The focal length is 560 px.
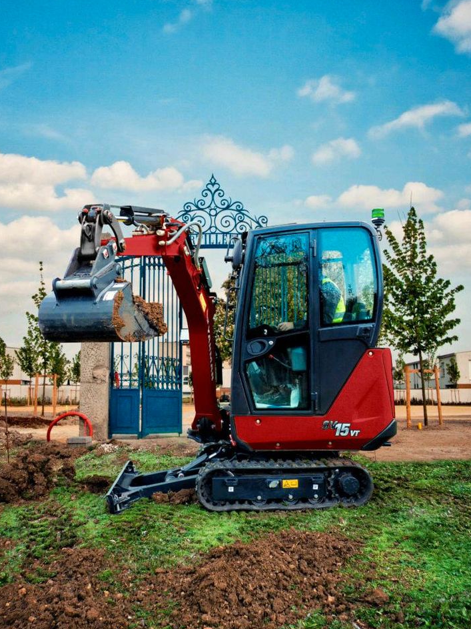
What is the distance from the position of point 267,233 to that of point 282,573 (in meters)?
3.36

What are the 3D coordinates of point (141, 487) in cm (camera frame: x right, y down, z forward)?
(-99, 181, 589)

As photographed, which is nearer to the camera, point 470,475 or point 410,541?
point 410,541

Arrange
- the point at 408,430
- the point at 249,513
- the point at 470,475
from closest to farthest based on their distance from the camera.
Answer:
the point at 249,513 < the point at 470,475 < the point at 408,430

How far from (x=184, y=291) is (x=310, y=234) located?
1.59 metres

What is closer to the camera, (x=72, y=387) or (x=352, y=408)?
(x=352, y=408)

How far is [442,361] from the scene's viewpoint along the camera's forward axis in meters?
48.4

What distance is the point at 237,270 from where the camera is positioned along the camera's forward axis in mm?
6082

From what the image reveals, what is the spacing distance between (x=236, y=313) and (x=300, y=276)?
2.53 ft

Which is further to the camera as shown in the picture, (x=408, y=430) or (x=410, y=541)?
(x=408, y=430)

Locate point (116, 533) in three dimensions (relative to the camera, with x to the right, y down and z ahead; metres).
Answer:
(-1.05, 1.93, 4.92)

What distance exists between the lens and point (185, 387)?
128 feet

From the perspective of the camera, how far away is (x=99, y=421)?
11506 millimetres

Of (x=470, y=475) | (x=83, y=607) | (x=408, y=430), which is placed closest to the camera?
(x=83, y=607)

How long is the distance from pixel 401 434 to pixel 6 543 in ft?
32.5

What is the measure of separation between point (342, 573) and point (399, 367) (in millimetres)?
38973

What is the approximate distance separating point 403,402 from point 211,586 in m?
30.6

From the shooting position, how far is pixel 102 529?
5.06 m

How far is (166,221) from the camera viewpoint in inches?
242

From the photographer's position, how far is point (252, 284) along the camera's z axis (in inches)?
231

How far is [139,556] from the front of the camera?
446 centimetres

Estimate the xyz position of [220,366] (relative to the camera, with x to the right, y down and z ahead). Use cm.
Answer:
(-21, 73, 784)

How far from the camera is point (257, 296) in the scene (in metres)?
5.85
